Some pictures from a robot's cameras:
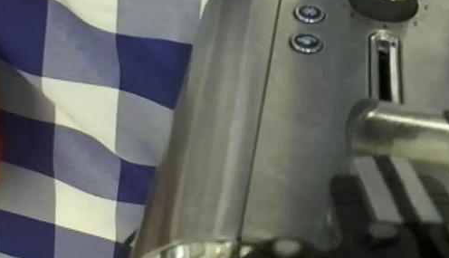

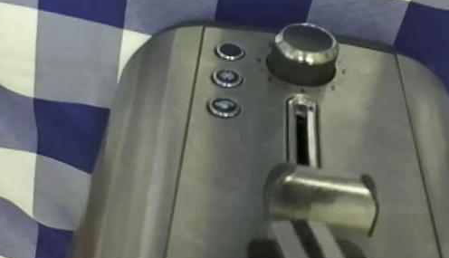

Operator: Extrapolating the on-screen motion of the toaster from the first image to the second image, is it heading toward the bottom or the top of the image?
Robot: The bottom.
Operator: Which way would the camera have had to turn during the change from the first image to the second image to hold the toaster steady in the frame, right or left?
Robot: Left.
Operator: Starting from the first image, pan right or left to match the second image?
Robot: Right.
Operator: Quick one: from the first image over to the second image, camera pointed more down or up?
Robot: Up.
